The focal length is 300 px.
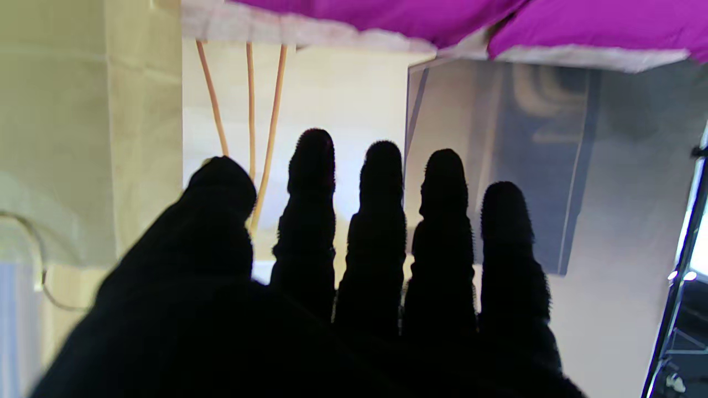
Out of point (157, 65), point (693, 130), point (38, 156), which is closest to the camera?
point (38, 156)

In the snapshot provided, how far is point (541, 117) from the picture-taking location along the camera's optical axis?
55.9 centimetres

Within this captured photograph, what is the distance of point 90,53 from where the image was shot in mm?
205

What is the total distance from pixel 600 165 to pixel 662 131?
11.0 cm

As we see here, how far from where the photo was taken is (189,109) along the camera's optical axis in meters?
0.59

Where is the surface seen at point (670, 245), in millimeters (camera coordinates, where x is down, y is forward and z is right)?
(94, 537, 569)

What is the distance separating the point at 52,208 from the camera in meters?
0.21

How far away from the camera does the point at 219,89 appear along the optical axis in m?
0.59

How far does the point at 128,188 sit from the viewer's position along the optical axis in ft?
0.80

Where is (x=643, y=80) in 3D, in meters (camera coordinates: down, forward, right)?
(-0.196, 0.513, 0.497)

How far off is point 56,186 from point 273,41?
1.348ft

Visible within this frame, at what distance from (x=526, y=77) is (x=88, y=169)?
2.111 feet

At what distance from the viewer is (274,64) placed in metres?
0.61

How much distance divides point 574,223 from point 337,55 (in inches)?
22.24

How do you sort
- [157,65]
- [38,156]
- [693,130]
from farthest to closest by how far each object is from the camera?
[693,130] > [157,65] > [38,156]

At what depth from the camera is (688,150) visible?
1.673 feet

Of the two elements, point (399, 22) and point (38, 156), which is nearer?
point (38, 156)

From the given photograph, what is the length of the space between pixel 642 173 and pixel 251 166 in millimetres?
739

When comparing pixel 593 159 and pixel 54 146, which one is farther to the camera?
pixel 593 159

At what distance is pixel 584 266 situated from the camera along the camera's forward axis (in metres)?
0.57

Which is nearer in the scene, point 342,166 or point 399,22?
point 399,22

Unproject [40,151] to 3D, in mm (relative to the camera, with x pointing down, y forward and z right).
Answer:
(-30, 208, -222)

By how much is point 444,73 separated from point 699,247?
1.832 feet
